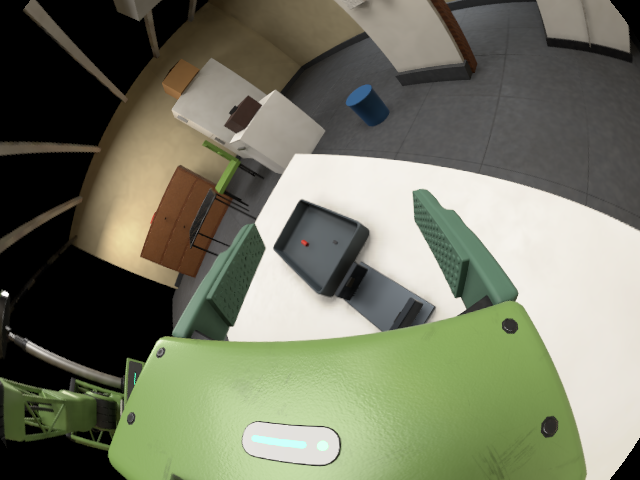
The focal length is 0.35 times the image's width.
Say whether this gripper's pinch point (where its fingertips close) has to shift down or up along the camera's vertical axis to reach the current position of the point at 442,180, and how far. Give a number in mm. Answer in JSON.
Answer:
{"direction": "up", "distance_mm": 83}

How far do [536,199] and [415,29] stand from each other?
168.6cm

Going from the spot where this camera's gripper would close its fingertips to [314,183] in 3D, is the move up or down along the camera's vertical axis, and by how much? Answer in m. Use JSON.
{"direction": "up", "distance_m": 0.137}

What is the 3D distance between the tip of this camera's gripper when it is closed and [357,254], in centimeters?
24.7

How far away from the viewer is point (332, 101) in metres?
2.53

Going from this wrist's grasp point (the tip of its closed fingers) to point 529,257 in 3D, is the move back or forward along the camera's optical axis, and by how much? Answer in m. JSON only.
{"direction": "forward", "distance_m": 0.043}

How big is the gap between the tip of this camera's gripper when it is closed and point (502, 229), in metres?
0.24

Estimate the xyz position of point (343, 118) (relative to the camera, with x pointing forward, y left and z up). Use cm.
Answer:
(213.1, -24.6, 127.1)

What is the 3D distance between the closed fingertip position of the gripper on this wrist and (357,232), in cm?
22.7

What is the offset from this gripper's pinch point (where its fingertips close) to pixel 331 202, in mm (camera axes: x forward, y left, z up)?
(356, -17, 72)

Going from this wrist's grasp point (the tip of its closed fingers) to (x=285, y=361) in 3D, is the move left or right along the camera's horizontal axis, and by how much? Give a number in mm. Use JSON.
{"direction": "left", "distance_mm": 17}

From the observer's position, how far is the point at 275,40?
12.879ft

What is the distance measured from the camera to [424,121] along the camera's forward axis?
52.09 inches

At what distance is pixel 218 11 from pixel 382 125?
5.60 m

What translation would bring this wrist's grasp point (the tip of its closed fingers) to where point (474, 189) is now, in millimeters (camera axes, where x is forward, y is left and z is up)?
(127, -216, 62)

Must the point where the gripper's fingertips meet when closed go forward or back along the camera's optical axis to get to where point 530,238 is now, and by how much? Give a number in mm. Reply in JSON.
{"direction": "forward", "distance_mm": 47}

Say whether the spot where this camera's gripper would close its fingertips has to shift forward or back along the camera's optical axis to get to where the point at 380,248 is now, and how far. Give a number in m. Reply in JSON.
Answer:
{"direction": "forward", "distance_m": 0.215}

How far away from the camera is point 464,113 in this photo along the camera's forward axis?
1092 mm

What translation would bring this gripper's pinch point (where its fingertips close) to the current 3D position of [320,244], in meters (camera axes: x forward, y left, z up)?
(0.321, 0.008, -0.021)

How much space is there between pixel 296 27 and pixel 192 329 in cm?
555.4
